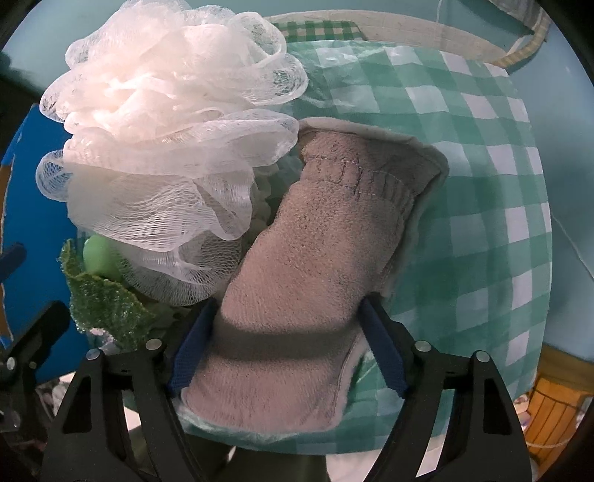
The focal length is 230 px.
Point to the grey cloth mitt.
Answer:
(316,267)

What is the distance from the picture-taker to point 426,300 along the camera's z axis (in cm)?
14.8

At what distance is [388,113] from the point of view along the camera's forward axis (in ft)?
0.52

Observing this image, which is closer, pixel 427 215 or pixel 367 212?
pixel 367 212

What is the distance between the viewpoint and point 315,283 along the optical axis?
0.10 metres

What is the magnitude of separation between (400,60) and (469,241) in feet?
0.62

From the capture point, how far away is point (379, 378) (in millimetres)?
151

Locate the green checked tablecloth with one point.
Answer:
(482, 193)

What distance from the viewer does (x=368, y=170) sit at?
11.0 cm

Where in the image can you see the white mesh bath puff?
(167, 122)

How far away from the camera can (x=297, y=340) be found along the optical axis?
0.323ft

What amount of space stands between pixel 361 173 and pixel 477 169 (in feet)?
0.46

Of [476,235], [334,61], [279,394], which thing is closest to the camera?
[279,394]

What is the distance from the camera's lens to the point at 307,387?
9.5 centimetres

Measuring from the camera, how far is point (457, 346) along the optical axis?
0.463 ft

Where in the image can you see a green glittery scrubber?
[108,304]

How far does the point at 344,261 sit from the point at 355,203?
0.03 metres

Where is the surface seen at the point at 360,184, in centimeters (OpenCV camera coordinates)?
(3.8, -2.9, 11.0)

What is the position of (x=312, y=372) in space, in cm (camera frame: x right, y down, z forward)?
(1.2, 6.3, 9.6)

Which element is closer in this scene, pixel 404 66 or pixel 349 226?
pixel 349 226

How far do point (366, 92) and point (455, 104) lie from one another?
96mm
